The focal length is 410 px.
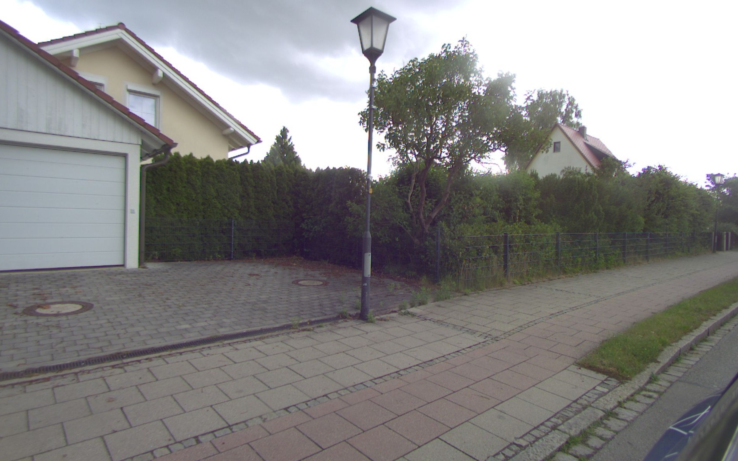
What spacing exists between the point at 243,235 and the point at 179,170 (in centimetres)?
239

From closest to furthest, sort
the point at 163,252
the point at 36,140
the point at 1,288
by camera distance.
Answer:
the point at 1,288, the point at 36,140, the point at 163,252

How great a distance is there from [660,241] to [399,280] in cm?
1383

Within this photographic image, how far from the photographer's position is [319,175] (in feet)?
40.0

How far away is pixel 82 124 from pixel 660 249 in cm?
1934

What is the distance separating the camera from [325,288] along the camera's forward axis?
7.61 metres

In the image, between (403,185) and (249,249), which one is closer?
(403,185)

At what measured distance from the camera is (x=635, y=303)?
24.0 ft

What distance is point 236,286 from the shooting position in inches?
290

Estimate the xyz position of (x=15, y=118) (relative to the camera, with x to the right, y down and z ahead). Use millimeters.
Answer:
(-6229, -1909, 6937)

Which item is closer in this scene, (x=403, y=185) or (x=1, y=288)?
(x=1, y=288)

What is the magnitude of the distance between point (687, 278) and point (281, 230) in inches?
431

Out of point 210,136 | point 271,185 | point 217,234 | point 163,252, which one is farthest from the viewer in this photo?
point 210,136

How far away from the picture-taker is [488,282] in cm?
829

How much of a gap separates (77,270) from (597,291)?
10.1 metres

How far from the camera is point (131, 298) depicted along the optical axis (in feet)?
19.6

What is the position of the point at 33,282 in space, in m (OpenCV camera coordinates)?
(-5.48, 0.83, 6.45)

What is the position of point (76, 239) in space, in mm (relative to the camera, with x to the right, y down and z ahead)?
(-5724, 165, 7769)

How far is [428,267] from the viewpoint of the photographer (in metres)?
8.56

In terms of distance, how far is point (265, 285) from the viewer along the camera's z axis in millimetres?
7584

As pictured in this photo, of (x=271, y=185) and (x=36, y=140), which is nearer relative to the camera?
(x=36, y=140)

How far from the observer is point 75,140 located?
755 cm

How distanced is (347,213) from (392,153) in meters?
3.97
